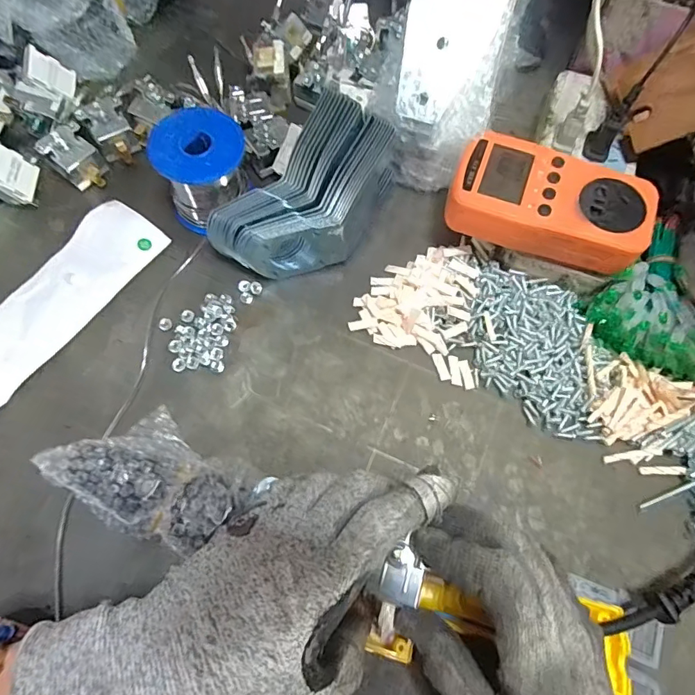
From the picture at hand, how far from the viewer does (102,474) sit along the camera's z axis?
0.25 meters

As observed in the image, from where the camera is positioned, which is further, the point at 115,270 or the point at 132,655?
the point at 115,270

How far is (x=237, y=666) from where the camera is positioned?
0.18 metres

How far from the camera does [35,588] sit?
26.9cm

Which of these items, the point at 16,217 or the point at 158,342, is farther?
the point at 16,217

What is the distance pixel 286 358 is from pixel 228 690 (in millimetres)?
196

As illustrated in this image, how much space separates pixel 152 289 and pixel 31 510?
160 millimetres

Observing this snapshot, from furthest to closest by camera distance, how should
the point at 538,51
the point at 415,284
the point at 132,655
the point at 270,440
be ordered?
the point at 538,51 → the point at 415,284 → the point at 270,440 → the point at 132,655

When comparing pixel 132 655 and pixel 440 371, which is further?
pixel 440 371

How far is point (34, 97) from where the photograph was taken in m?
0.36

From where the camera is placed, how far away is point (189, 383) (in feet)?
1.05

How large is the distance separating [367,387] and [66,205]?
0.27 metres

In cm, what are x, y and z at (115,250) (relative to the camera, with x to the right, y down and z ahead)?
(-16.8, -7.0, 33.8)

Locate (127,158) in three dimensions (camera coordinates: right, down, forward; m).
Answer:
(-0.174, -0.150, 0.372)

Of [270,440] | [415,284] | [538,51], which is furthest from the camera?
[538,51]

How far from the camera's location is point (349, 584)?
0.19m

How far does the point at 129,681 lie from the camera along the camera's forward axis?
174 millimetres

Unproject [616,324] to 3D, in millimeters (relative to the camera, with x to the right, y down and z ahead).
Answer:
(179, -15, 309)

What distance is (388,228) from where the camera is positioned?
1.206 ft

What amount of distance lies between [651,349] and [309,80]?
1.065 feet

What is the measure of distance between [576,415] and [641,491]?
6.1cm

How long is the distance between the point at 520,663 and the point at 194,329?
267 millimetres

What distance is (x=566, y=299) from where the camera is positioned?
338 millimetres
